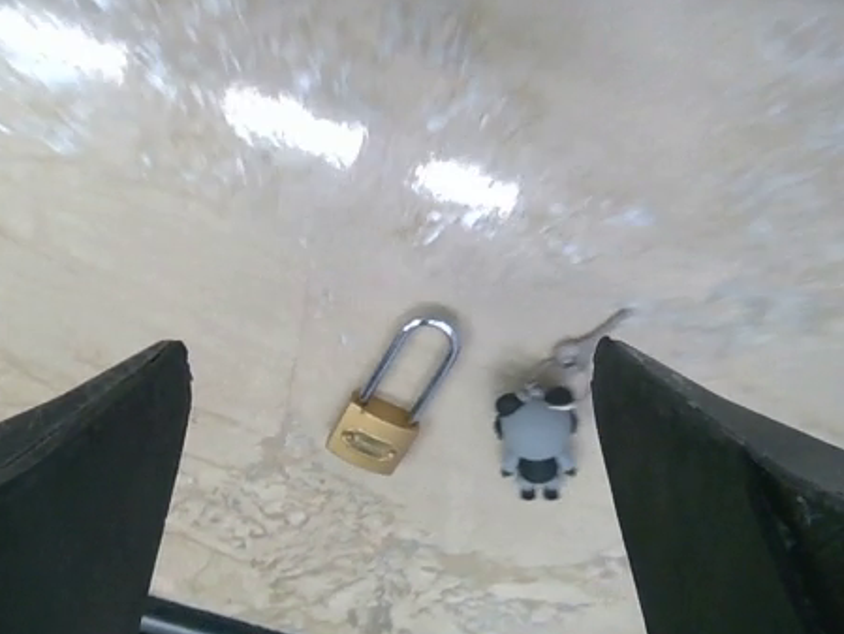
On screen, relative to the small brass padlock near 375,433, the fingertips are higher.
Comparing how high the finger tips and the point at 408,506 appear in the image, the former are higher.
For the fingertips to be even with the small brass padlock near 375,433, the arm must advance 5.4 centimetres.
